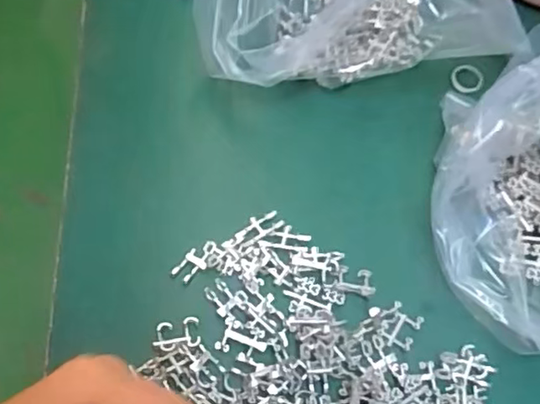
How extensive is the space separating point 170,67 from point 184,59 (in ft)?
0.05

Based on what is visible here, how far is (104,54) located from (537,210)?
31.8 centimetres

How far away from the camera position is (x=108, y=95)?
0.43 m

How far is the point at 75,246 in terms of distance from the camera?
0.37 metres

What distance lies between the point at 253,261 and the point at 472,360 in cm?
14.7

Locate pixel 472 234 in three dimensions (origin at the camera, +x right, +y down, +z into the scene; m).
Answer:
(0.124, 0.024, 0.392)

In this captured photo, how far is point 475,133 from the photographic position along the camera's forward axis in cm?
35.8

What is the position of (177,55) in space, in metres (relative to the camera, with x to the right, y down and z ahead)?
(-0.072, -0.105, 0.460)

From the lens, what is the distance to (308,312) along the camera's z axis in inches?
14.57

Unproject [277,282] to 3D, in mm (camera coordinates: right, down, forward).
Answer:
(3, 54, 379)

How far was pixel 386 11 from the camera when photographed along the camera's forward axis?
0.46 meters

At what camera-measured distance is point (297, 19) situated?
450 millimetres

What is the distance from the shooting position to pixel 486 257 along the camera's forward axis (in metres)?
0.40

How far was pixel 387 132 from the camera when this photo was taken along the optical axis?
448 millimetres

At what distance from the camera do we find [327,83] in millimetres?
455
